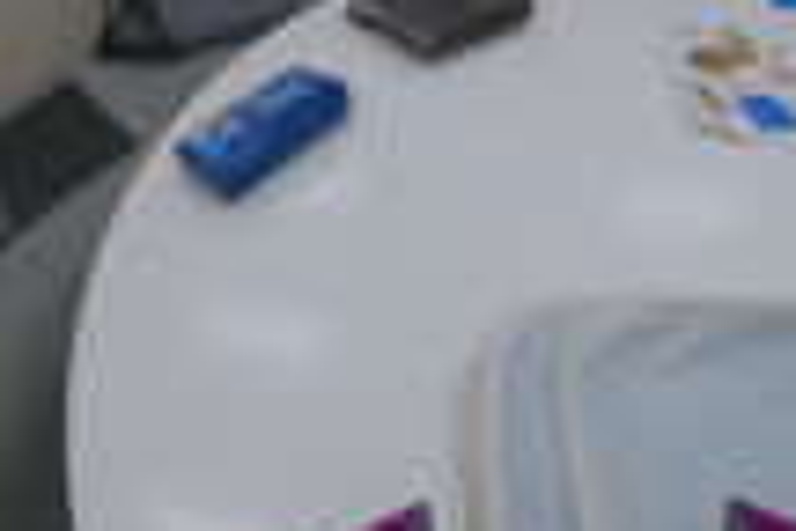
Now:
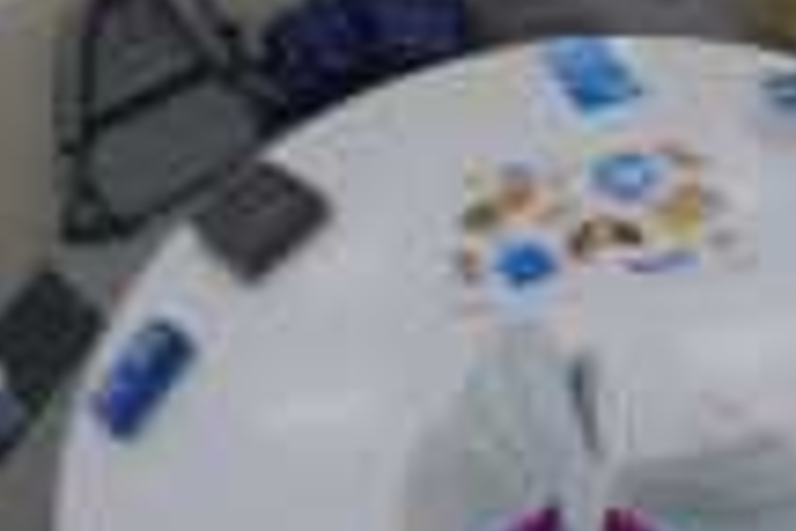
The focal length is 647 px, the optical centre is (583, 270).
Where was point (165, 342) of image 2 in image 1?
[313, 92]
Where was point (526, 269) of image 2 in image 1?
[768, 116]
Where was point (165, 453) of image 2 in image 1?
[305, 209]
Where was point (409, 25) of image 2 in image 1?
out of view
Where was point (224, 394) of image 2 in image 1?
[398, 163]
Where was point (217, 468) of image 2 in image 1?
[388, 243]
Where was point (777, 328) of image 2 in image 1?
out of view
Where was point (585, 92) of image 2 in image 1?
out of view
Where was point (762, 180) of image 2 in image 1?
out of view
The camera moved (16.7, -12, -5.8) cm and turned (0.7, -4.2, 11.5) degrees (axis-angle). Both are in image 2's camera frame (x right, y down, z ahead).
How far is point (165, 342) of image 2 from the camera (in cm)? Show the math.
Same point in image 1: (313, 92)
Lens distortion: too large to triangulate
Depth ≈ 39.9 cm
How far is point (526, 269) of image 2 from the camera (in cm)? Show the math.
Same point in image 1: (768, 116)
Lens distortion: too large to triangulate
Depth ≈ 45.2 cm
